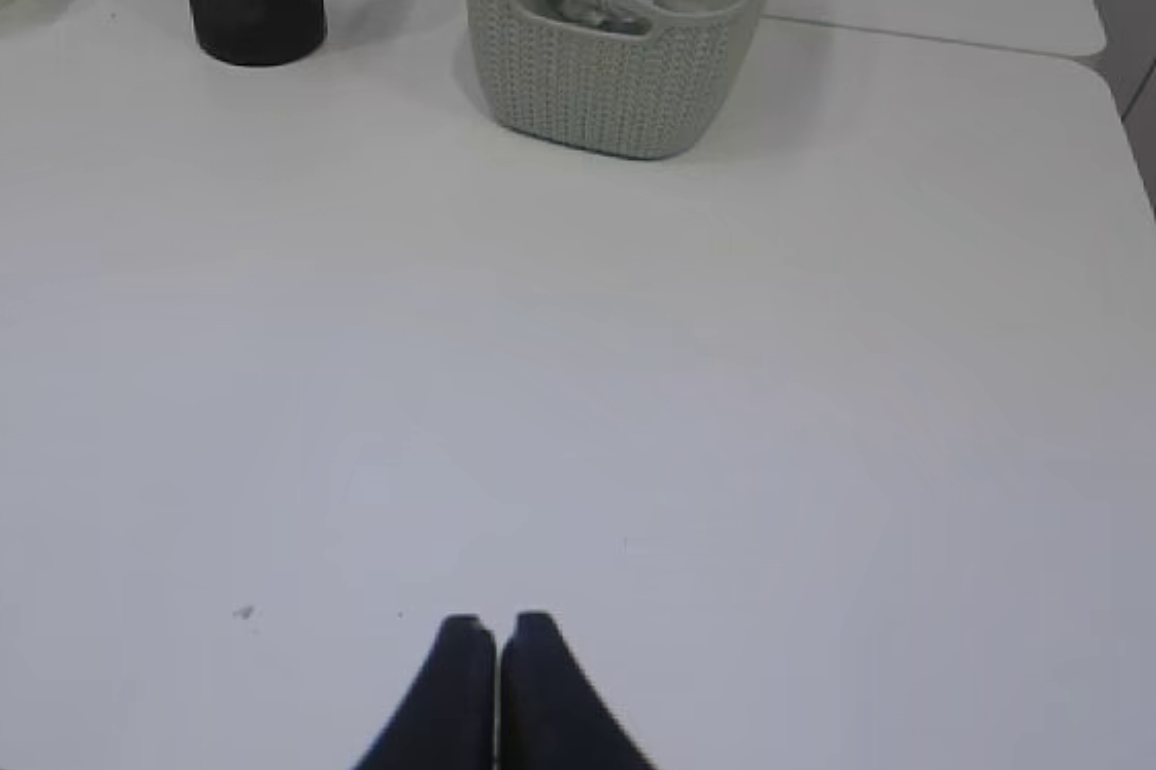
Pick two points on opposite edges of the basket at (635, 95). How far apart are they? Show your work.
True span ≈ 13.7 cm
Edges: (479, 67), (738, 67)
Span in pixels = 738 − 479 = 259 px
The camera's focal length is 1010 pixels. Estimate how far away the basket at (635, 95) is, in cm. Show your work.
Distance = focal length × true span / span in pixels = 1010 × 13.7 / 259 = 53.4 cm
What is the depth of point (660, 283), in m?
0.495
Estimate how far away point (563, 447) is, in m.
0.423
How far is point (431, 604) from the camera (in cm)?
37.3
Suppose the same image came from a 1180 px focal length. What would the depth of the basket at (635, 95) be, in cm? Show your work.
Distance = focal length × true span / span in pixels = 1180 × 13.7 / 259 = 62.4 cm
